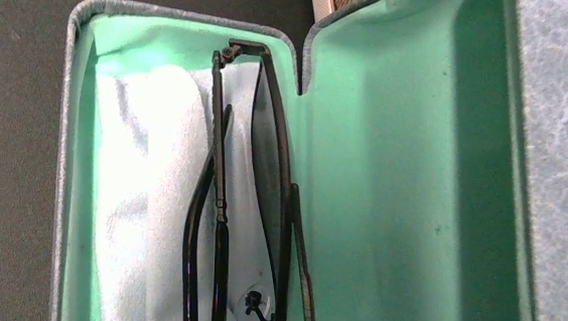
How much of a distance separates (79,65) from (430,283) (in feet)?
0.328

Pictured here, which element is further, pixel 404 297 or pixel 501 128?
pixel 404 297

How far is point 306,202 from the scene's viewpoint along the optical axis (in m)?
0.132

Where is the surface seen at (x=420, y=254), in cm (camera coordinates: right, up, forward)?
(3.0, -2.1, 10.4)

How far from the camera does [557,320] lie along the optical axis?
0.073 meters

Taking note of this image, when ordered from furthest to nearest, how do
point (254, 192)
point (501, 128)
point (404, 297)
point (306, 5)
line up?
point (306, 5) → point (254, 192) → point (404, 297) → point (501, 128)

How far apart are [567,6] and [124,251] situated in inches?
4.25

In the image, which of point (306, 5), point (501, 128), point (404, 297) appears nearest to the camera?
point (501, 128)

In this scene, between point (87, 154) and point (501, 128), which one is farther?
point (87, 154)

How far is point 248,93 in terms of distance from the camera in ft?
0.424

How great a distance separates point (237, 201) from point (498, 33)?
76 millimetres

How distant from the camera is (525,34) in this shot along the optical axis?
0.243ft

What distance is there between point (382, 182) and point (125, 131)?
0.223ft

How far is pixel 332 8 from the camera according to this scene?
145 mm

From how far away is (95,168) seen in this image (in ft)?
0.361

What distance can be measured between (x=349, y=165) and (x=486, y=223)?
0.130 ft

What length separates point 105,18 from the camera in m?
0.110

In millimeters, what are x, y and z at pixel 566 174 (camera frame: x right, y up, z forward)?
(45, -2, 76)

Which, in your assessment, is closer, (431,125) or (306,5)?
(431,125)

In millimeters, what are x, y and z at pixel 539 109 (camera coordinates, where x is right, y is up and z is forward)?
(41, 8, 74)

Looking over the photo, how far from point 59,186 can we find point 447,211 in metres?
0.090

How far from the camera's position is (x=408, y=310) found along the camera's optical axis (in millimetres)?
107

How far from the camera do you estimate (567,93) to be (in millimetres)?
78
